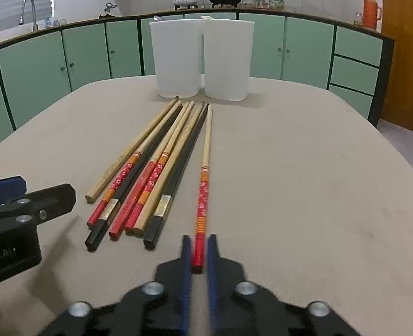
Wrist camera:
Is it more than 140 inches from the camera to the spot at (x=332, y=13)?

no

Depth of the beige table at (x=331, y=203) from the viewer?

The beige table at (x=331, y=203) sits about 6.3 inches away.

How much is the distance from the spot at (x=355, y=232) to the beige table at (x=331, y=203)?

Just about 1.2 inches.

